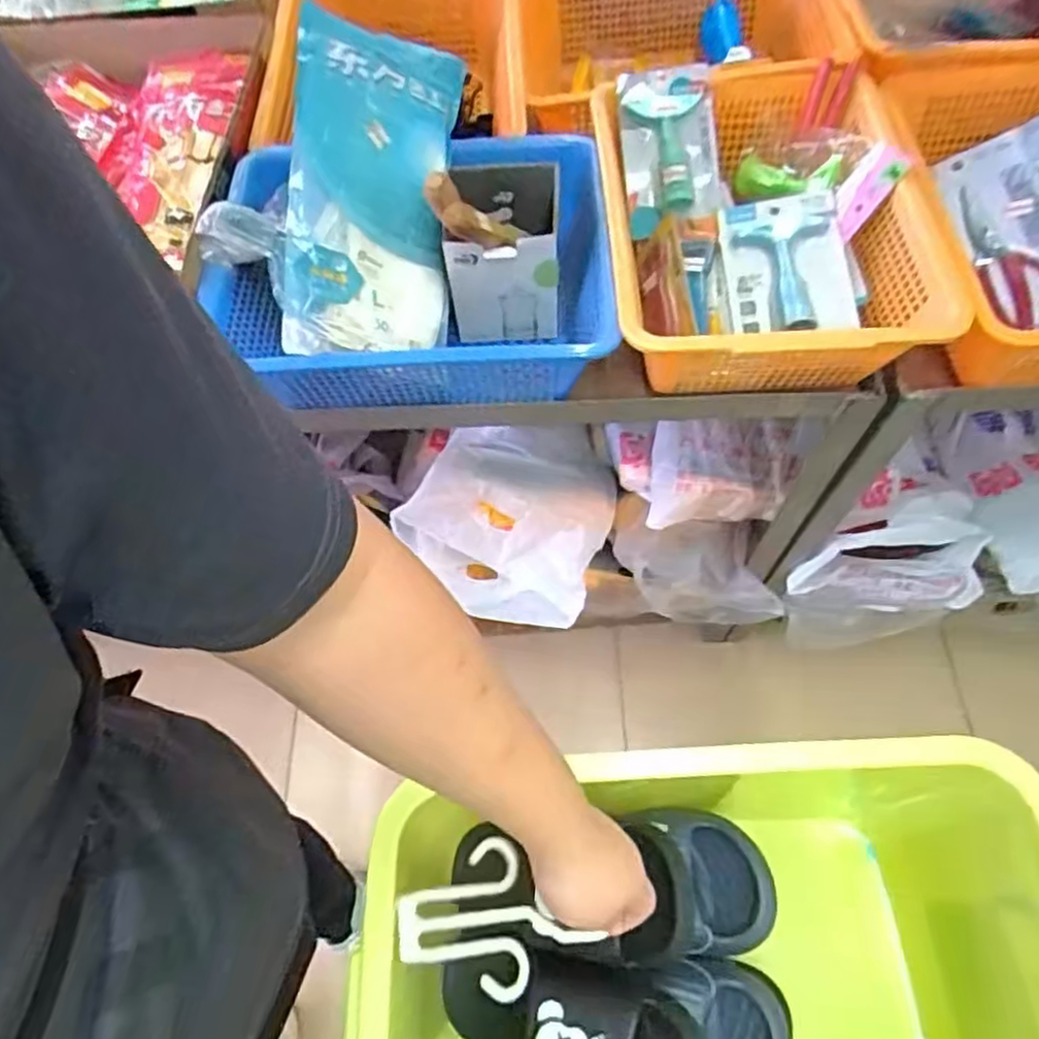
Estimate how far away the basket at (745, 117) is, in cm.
70.2
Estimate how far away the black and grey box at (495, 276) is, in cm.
70.8
